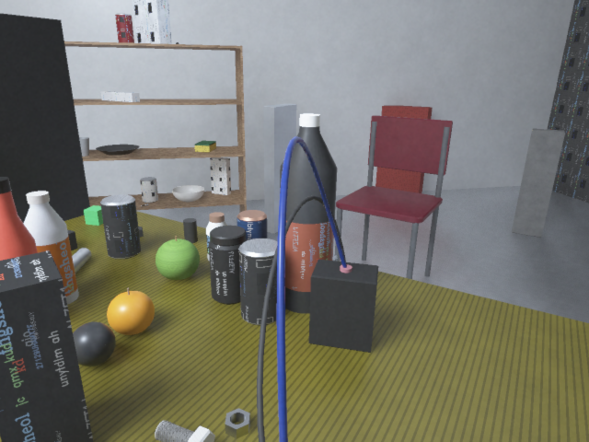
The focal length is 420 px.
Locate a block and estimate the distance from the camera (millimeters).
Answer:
[93,215], 1044 millimeters

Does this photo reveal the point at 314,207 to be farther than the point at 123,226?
No

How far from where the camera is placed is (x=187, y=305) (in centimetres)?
70.2

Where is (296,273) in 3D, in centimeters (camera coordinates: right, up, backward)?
(0.4, -8.3, -66.2)

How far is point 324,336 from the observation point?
0.60 meters

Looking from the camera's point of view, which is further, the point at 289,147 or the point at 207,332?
the point at 207,332

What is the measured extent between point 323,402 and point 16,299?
34.2 centimetres

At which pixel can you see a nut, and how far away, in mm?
(236,418), 469 mm

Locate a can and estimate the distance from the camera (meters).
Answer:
[257, 280], 0.619 meters

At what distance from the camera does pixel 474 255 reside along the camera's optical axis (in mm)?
2629

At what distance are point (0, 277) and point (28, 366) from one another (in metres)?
0.08

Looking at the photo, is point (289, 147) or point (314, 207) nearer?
point (289, 147)

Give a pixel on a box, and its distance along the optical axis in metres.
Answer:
(27, 349), 0.366 metres

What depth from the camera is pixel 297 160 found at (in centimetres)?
61.2

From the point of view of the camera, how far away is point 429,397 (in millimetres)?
512

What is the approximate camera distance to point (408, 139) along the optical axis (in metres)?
2.20

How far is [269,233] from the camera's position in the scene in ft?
9.62

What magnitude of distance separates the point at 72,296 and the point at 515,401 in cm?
67.6

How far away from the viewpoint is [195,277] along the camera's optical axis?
0.80 m

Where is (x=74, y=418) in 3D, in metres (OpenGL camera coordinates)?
(-0.216, -0.193, -0.410)

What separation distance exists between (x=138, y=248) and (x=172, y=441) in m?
0.53
